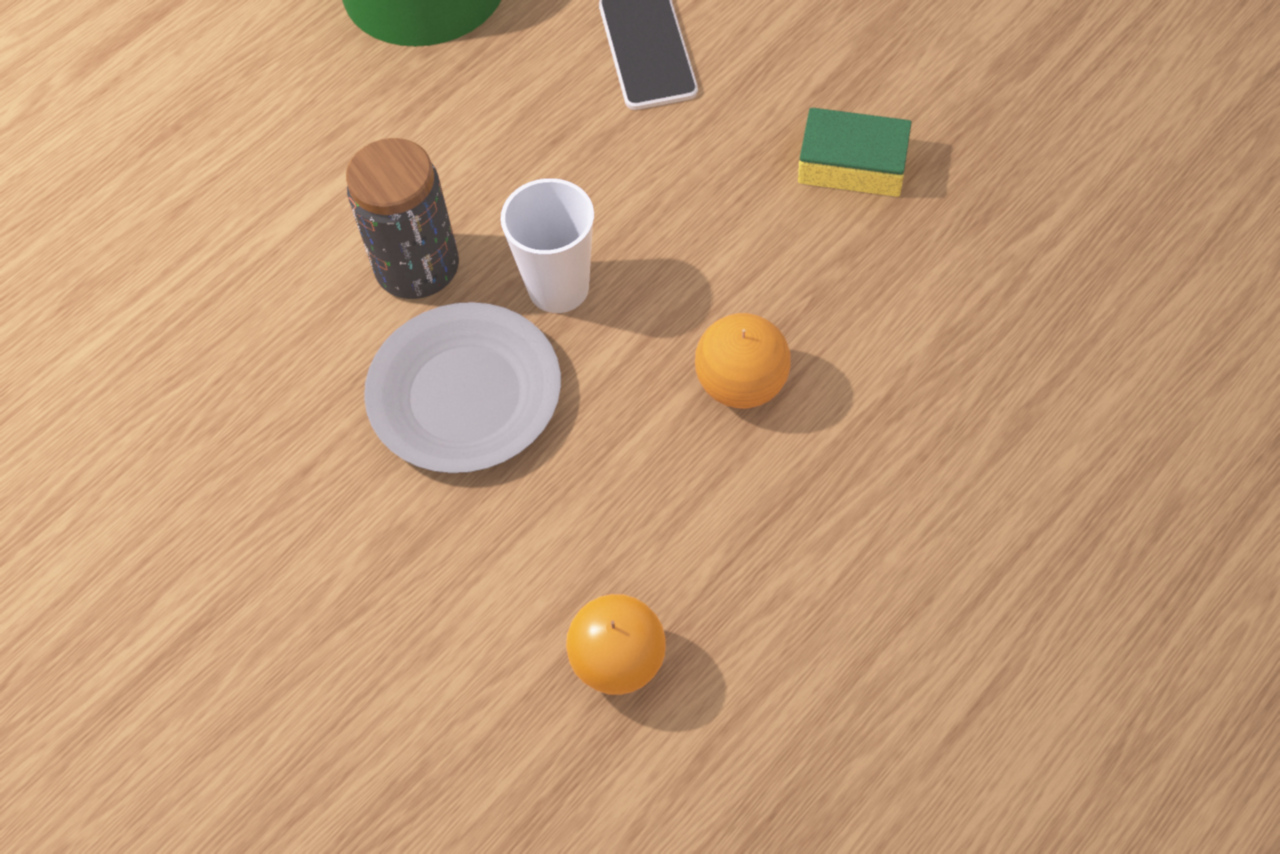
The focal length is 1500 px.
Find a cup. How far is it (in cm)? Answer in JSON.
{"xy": [547, 228], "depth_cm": 128.3}
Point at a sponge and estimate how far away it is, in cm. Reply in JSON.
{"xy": [854, 151], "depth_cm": 132.4}
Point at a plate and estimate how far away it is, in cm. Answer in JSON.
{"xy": [462, 387], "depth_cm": 126.3}
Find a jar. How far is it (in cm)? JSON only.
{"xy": [402, 218], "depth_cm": 121.0}
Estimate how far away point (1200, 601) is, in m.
1.148
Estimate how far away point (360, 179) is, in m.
1.208
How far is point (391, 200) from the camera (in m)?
1.196
